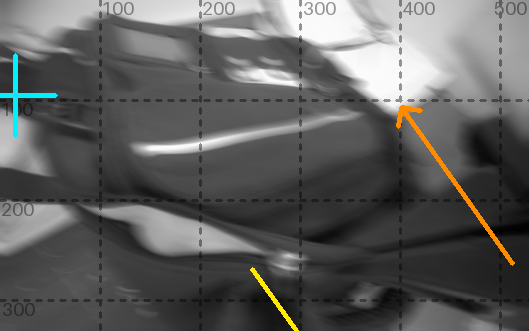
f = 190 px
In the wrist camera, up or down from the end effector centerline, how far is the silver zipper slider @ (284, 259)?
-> 0.7 inches up.
